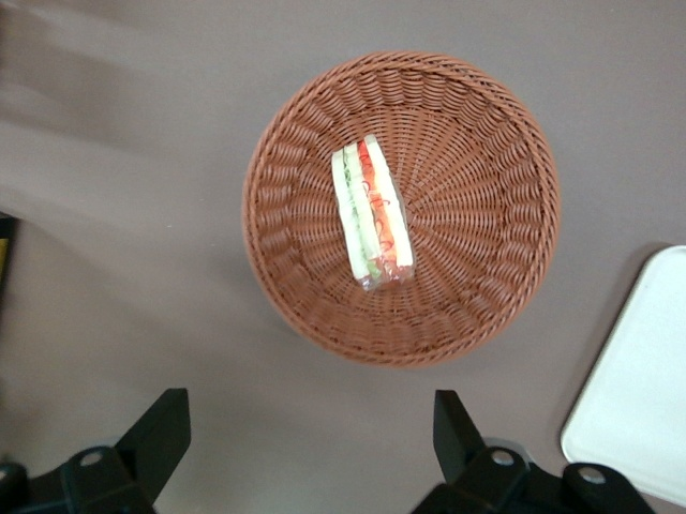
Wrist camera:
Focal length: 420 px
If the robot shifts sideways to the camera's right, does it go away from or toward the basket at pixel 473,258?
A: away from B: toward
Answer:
B
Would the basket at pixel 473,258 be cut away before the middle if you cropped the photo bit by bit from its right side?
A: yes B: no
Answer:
A
